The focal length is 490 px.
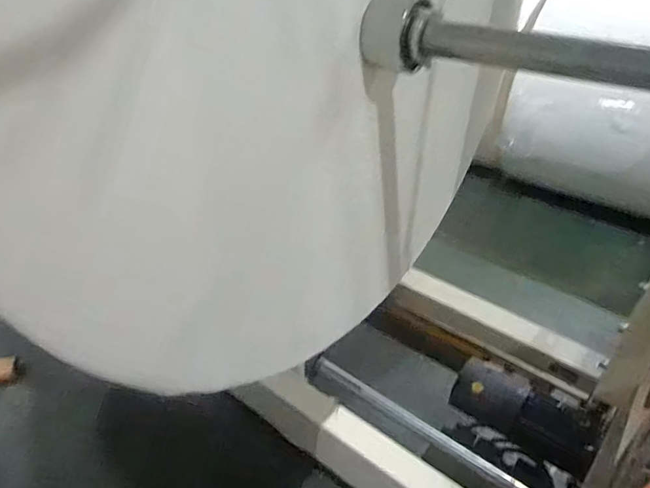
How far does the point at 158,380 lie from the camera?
2.677ft

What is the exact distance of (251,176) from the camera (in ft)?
2.704

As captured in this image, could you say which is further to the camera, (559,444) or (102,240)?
(559,444)

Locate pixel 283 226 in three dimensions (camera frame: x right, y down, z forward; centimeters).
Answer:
(-7.7, -3.2, 91.2)

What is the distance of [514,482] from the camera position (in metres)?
1.425

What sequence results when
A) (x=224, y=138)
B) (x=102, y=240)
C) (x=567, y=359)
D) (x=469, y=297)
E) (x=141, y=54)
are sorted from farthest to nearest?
(x=469, y=297)
(x=567, y=359)
(x=224, y=138)
(x=102, y=240)
(x=141, y=54)

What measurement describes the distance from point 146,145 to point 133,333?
0.984ft

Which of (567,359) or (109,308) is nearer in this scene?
(109,308)

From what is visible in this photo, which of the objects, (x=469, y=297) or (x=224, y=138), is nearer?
(x=224, y=138)

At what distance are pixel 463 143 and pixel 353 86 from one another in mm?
632

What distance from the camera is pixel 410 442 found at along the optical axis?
152.6cm

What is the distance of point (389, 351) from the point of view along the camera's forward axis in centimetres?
201.1

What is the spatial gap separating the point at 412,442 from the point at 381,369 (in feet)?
1.656

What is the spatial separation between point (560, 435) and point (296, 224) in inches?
48.33

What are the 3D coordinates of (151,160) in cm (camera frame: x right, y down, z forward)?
(-25.1, -12.1, 70.3)

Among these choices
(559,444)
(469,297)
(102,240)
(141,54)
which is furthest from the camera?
(469,297)

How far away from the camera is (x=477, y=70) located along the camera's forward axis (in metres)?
1.234

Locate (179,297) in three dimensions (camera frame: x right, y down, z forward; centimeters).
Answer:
(-24.3, 8.9, 81.2)

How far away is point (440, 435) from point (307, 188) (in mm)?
980

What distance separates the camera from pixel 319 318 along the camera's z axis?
1.157 meters

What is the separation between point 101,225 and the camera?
0.685 m

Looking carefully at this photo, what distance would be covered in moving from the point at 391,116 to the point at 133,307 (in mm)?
632

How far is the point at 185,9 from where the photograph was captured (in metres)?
0.655
